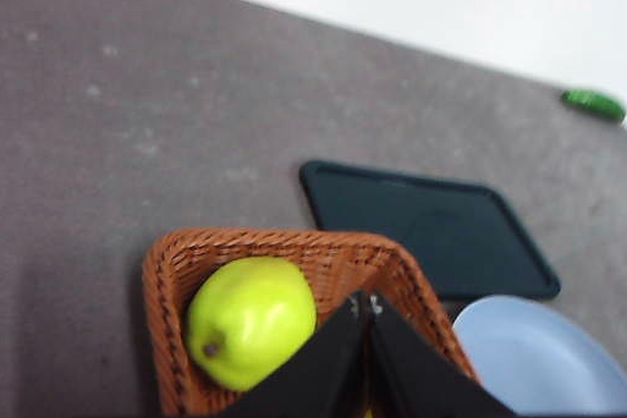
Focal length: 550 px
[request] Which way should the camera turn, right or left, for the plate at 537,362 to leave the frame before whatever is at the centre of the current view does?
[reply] left
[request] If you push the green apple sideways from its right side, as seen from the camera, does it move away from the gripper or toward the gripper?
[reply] away from the gripper
